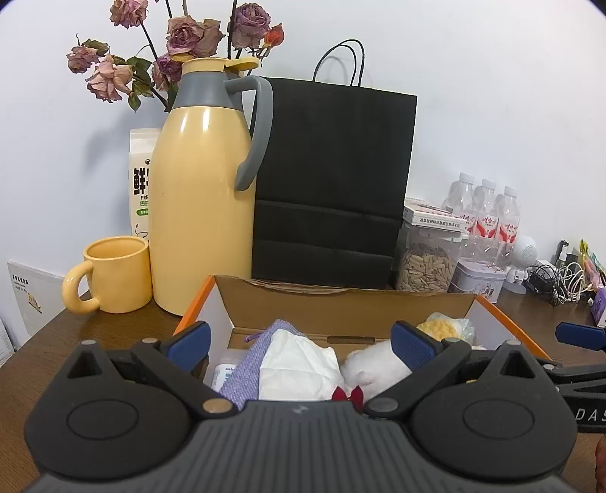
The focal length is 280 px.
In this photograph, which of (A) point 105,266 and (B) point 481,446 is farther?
(A) point 105,266

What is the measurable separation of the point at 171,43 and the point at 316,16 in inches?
12.62

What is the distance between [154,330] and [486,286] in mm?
541

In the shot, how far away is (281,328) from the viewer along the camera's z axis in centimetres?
23.2

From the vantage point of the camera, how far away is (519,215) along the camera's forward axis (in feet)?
1.60

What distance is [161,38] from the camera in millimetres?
429

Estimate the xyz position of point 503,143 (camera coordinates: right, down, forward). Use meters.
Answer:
(0.455, -0.249, 0.484)

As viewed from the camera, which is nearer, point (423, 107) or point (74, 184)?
point (423, 107)

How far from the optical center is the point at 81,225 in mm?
575

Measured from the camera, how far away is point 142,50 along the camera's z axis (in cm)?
43.6

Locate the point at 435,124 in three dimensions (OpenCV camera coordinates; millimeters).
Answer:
(272, -262, 485)

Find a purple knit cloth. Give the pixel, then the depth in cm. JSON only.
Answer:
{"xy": [246, 375], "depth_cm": 18.4}

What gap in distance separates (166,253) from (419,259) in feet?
1.25

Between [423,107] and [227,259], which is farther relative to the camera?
[423,107]

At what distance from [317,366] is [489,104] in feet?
2.07

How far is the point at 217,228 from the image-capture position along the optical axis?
0.31m

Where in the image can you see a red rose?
(348, 394)

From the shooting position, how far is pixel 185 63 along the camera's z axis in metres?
0.26

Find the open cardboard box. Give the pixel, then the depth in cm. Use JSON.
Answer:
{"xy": [341, 303], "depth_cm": 30.9}

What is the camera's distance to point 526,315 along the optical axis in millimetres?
417
